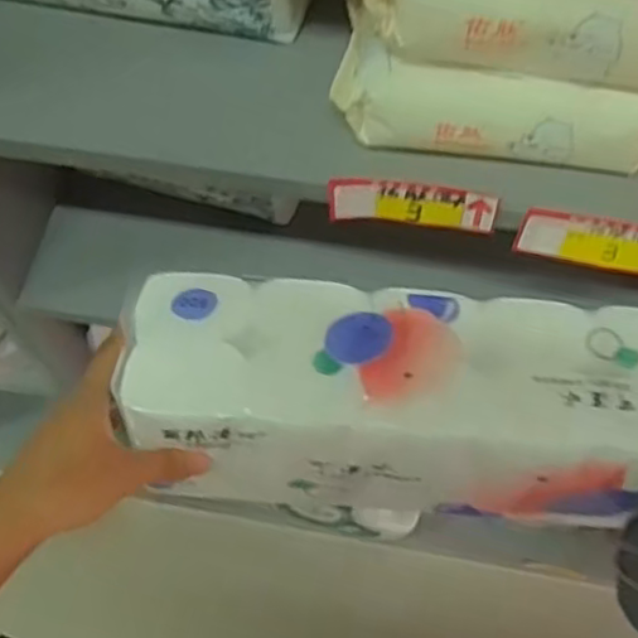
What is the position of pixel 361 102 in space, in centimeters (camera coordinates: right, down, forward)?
(2.2, -11.2, 42.1)

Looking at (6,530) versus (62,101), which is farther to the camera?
(62,101)

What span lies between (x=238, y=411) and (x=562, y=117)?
22.0 cm

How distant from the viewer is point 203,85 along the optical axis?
0.621 meters

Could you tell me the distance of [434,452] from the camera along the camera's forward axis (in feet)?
1.449

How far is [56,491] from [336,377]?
155 mm

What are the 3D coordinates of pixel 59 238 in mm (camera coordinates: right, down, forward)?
(-226, -70, 705)

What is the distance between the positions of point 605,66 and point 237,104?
0.334 metres

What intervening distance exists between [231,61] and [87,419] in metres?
0.322

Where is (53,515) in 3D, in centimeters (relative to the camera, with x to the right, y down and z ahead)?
(-13.4, 9.8, 40.9)

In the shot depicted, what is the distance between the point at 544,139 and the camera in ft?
1.338

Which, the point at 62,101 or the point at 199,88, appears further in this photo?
the point at 199,88

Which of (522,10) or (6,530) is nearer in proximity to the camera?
(522,10)

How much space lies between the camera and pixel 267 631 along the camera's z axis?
146.2 cm

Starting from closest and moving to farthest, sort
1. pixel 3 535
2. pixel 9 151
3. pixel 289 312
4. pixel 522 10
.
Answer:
1. pixel 522 10
2. pixel 3 535
3. pixel 289 312
4. pixel 9 151

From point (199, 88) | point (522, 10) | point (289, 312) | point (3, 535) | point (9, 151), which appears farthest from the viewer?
point (199, 88)

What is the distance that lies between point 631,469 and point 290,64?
39.1 cm

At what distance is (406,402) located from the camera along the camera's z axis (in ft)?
1.409

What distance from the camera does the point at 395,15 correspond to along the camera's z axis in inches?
14.70

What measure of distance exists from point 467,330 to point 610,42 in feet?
0.555

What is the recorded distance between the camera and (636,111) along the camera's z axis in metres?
0.400

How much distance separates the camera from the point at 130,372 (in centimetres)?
43.6

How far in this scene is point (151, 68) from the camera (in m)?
0.595
